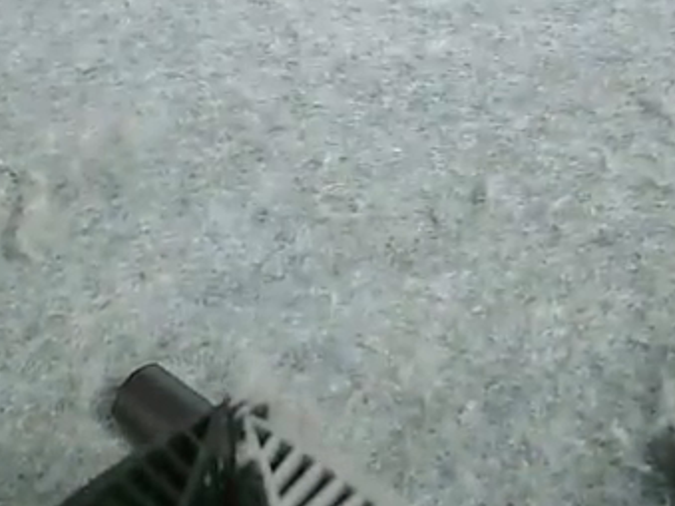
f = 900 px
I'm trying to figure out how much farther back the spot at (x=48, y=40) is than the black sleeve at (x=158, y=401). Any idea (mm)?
137 millimetres
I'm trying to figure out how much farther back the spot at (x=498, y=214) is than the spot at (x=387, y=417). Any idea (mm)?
53 millimetres
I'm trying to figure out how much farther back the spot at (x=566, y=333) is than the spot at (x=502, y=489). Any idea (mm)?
33 millimetres
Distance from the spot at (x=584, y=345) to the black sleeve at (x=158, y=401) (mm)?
112 millimetres
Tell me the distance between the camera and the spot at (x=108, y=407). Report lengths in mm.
226 millimetres
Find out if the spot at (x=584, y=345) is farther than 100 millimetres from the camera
Yes
